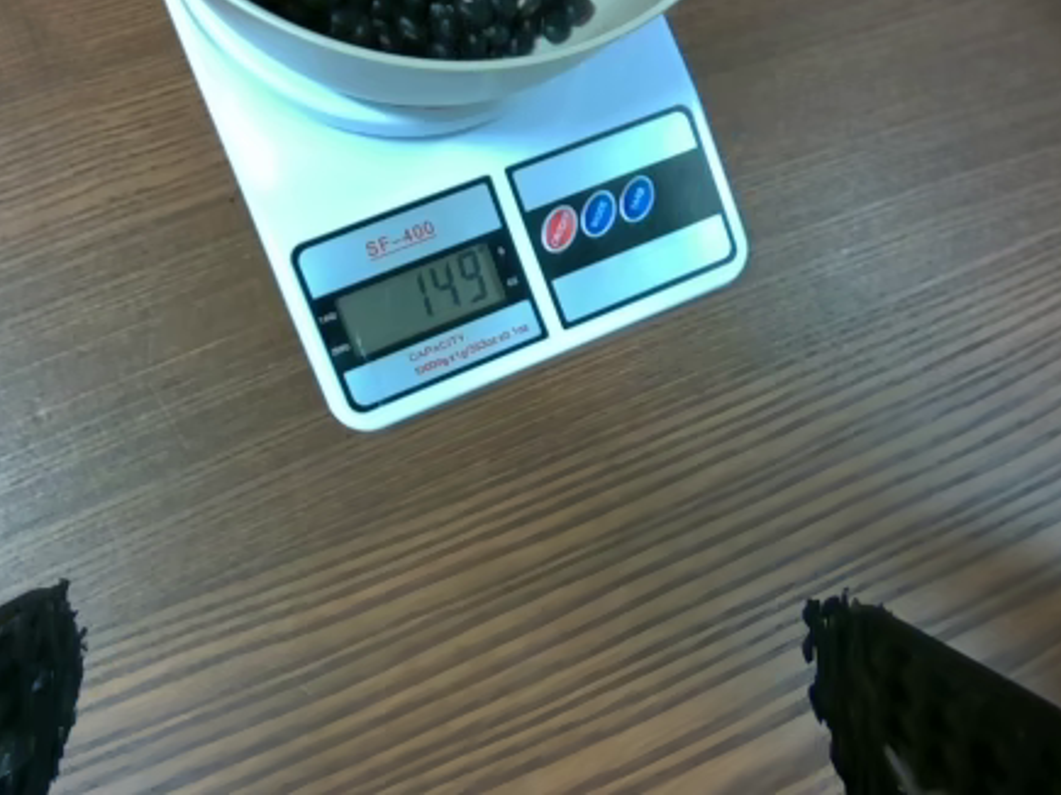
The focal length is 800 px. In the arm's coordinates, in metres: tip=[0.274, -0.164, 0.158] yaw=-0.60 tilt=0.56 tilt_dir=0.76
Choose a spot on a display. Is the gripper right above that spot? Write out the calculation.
Display: at (445, 291)
Going straight down, the gripper lands at: (394, 507)
Gap right in the picture ~ 0.014 m
Gap up in the picture ~ 0.069 m
Picture right, in the arm's axes = (cos(yaw), sin(yaw)) = (cos(-0.60), sin(-0.60)) = (0.825, -0.565)
Picture up, in the arm's axes = (-sin(yaw), cos(yaw)) = (0.565, 0.825)
Move = gap right * picture right + gap up * picture up = 0.014 * (0.825, -0.565) + 0.069 * (0.565, 0.825) = (0.051, 0.049) m
Goal = tip + move = (0.274, -0.164) + (0.051, 0.049) = (0.325, -0.115) m
Distance to move = sqrt(0.051**2 + 0.049**2) = 0.071 m
Lined up (within 0.02 m)? 0.071 >= 0.02, so no
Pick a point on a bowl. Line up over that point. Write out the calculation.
Bowl: at (357, 67)
Going straight down, the gripper lands at: (394, 507)
Gap right in the picture ~ -0.015 m
Gap up in the picture ~ 0.104 m
Picture right, in the arm's axes = (cos(yaw), sin(yaw)) = (cos(-0.60), sin(-0.60)) = (0.825, -0.565)
Picture up, in the arm's axes = (-sin(yaw), cos(yaw)) = (0.565, 0.825)
Move = gap right * picture right + gap up * picture up = -0.015 * (0.825, -0.565) + 0.104 * (0.565, 0.825) = (0.046, 0.094) m
Goal = tip + move = (0.274, -0.164) + (0.046, 0.094) = (0.320, -0.070) m
Distance to move = sqrt(0.046**2 + 0.094**2) = 0.105 m
Lined up to begin with (within 0.02 m)? 0.105 >= 0.02, so no
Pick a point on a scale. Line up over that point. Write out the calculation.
Scale: at (481, 232)
Going straight down, the gripper lands at: (394, 507)
Gap right in the picture ~ 0.025 m
Gap up in the picture ~ 0.087 m
Picture right, in the arm's axes = (cos(yaw), sin(yaw)) = (cos(-0.60), sin(-0.60)) = (0.825, -0.565)
Picture up, in the arm's axes = (-sin(yaw), cos(yaw)) = (0.565, 0.825)
Move = gap right * picture right + gap up * picture up = 0.025 * (0.825, -0.565) + 0.087 * (0.565, 0.825) = (0.070, 0.058) m
Goal = tip + move = (0.274, -0.164) + (0.070, 0.058) = (0.344, -0.106) m
Distance to move = sqrt(0.070**2 + 0.058**2) = 0.091 m
Lined up to begin with (within 0.02 m)? 0.091 >= 0.02, so no
